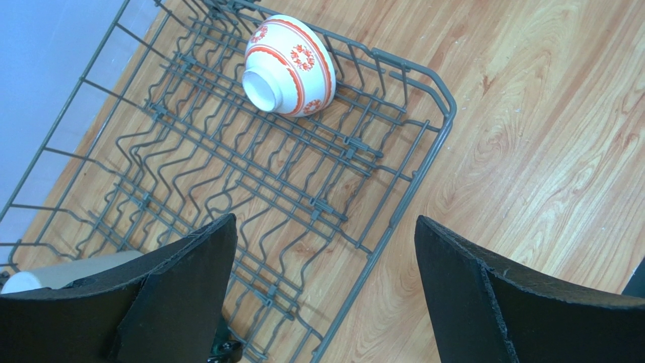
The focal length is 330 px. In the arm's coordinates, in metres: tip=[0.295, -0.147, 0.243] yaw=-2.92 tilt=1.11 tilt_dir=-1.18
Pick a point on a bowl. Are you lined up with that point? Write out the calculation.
Bowl: pixel (289, 73)
Where the gripper would land, going straight down: (379, 239)
Gap right in the picture ~ -0.081 m
Gap up in the picture ~ 0.161 m
Picture right, in the arm's axes = (cos(yaw), sin(yaw)) = (cos(-2.92), sin(-2.92)) = (-0.976, -0.220)
Picture up, in the arm's axes = (-sin(yaw), cos(yaw)) = (0.220, -0.976)
Move = gap right * picture right + gap up * picture up = -0.081 * (-0.976, -0.220) + 0.161 * (0.220, -0.976) = (0.114, -0.139) m
Goal = tip + move = (0.295, -0.147) + (0.114, -0.139) = (0.409, -0.286) m
Length of the move = sqrt(0.114**2 + (-0.139)**2) = 0.180 m
Lined up (within 0.02 m)? 0.180 >= 0.02, so no
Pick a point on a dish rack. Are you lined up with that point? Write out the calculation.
Dish rack: pixel (184, 158)
Where the gripper would land, going straight down: (379, 239)
Gap right in the picture ~ -0.284 m
Gap up in the picture ~ 0.116 m
Picture right, in the arm's axes = (cos(yaw), sin(yaw)) = (cos(-2.92), sin(-2.92)) = (-0.976, -0.220)
Picture up, in the arm's axes = (-sin(yaw), cos(yaw)) = (0.220, -0.976)
Move = gap right * picture right + gap up * picture up = -0.284 * (-0.976, -0.220) + 0.116 * (0.220, -0.976) = (0.303, -0.051) m
Goal = tip + move = (0.295, -0.147) + (0.303, -0.051) = (0.598, -0.198) m
Length of the move = sqrt(0.303**2 + (-0.051)**2) = 0.307 m
Lined up (within 0.02 m)? 0.307 >= 0.02, so no
